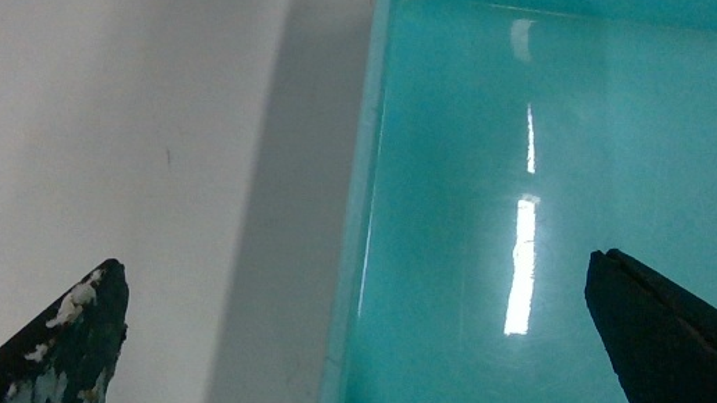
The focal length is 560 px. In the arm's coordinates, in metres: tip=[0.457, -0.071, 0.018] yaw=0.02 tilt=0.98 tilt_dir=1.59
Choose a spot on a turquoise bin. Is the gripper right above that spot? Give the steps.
Turquoise bin: pixel (553, 117)
Spot straight below the gripper: (356, 295)
Gap right in the image: about 0.091 m
Gap up in the image: about 0.086 m
Image right, in the arm's axes = (cos(yaw), sin(yaw)) = (cos(0.02), sin(0.02)) = (1.000, 0.020)
Image up, in the arm's axes = (-sin(yaw), cos(yaw)) = (-0.020, 1.000)
Move = gap right * image right + gap up * image up = 0.091 * (1.000, 0.020) + 0.086 * (-0.020, 1.000) = (0.089, 0.088) m
New position = tip + move = (0.457, -0.071) + (0.089, 0.088) = (0.546, 0.017) m
Length of the move = sqrt(0.089^2 + 0.088^2) = 0.125 m
Lined up (within 0.02 m)? 0.125 >= 0.02, so no
